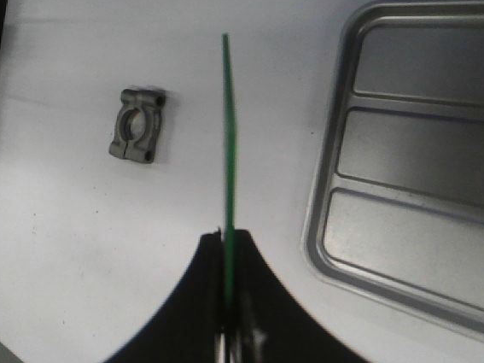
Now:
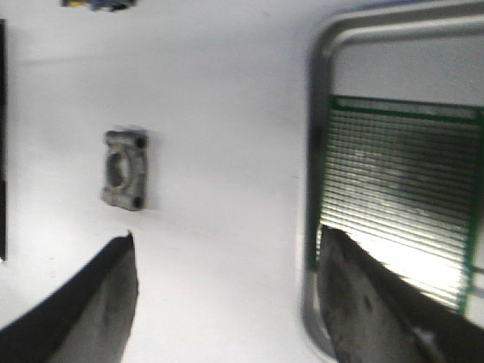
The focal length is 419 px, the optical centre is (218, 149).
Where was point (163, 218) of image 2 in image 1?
[174, 172]
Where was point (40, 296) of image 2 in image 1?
[14, 252]
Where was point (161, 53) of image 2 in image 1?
[193, 22]
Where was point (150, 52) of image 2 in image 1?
[181, 20]
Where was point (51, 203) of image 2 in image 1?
[42, 159]
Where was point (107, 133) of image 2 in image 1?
[124, 91]
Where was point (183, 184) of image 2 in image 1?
[200, 141]
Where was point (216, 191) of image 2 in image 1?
hidden
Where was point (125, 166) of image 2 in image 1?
[139, 123]
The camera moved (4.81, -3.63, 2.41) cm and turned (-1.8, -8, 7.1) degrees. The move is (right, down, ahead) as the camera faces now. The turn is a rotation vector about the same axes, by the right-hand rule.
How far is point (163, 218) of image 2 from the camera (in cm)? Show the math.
Same point in image 1: (174, 172)
Lens distortion: small
Corrected for the turn = (174, 172) rotated by (1.8, 8, -7.1) degrees = (235, 160)
Shift in x = 235 - 163 = 72 px
Pixels from centre = 235 - 218 = 17 px
Depth = (focal length · move right - pixels from centre · move ahead) / shift = (419 · 4.81 - 17 · 2.41) / 72 = (2015.39 - 40.97) / 72 = 1974.42 / 72 = 27.4 cm
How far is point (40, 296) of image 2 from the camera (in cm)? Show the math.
Same point in image 1: (14, 252)
Lens distortion: small
Corrected for the turn = (14, 252) rotated by (1.8, 8, -7.1) degrees = (96, 253)
Shift in x = 96 - 40 = 56 px
Pixels from centre = 96 - 218 = -122 px
Depth = (focal length · move right - pixels from centre · move ahead) / shift = (419 · 4.81 - (-122) · 2.41) / 56 = (2015.39 - (-294.02)) / 56 = 2309.41 / 56 = 41.2 cm
